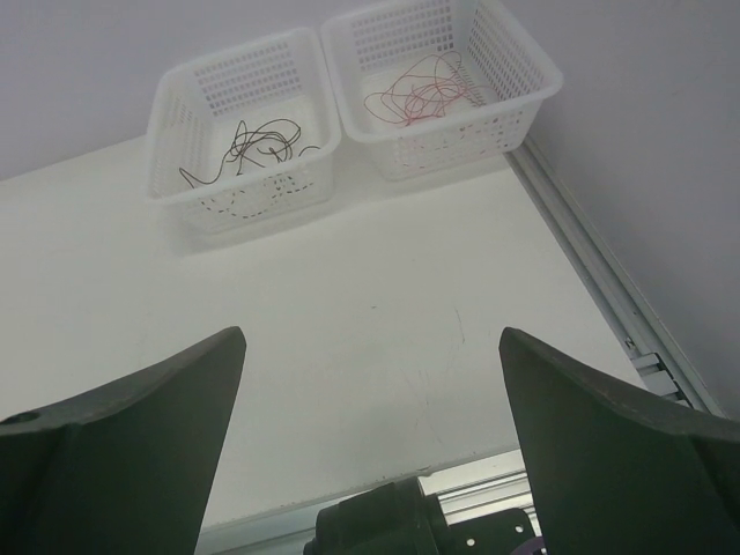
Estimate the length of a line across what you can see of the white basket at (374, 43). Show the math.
Real span ≈ 26.7 cm
Edges: (339, 105), (544, 52)
Span in pixels = √((544 - 339)² + (105 - 52)²) = 212 px
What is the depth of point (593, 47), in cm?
46.7
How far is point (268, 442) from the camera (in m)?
0.448
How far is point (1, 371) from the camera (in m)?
0.574
